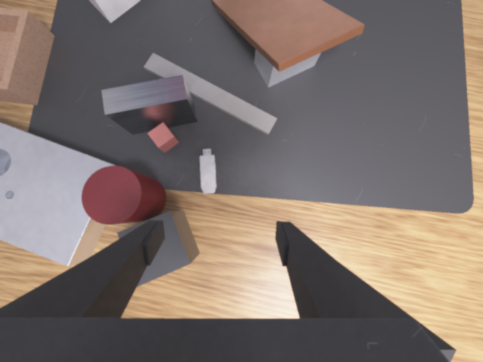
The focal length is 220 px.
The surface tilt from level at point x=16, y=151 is 0°.
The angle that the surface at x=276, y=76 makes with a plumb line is 0°.
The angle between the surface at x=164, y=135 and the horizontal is 0°.
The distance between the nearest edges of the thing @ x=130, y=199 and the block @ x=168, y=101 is 0.046 m.
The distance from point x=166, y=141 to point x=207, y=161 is 0.042 m.
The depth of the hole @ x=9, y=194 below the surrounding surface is 0.004 m.
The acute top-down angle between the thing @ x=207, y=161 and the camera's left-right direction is 86°.
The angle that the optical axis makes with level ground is 82°.
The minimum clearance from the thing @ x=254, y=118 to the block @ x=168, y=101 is 0.007 m.
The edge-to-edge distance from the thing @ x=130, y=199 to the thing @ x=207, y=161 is 0.035 m.
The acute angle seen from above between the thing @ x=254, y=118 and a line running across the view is 29°.
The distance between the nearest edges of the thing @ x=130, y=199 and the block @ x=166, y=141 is 0.028 m.
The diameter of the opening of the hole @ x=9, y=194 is 0.007 m.
